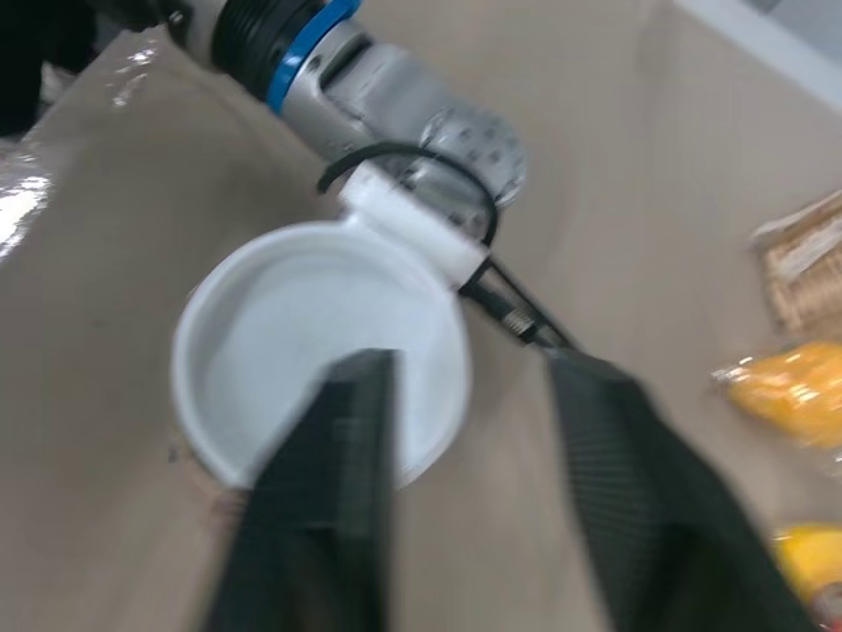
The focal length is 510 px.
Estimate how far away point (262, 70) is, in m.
0.24
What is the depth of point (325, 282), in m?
0.12
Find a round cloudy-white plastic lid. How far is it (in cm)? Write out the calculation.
Position in the image: (308, 295)
Edge pixels: (172, 357), (467, 352)
Span in the image = sqrt((467 - 172)^2 + (357 - 352)^2) = 295 px
Actual span: about 6.7 cm
Distance = focal length * actual span / span in the image = 510 * 6.7 / 295 = 11.6 cm
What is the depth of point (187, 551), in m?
0.21
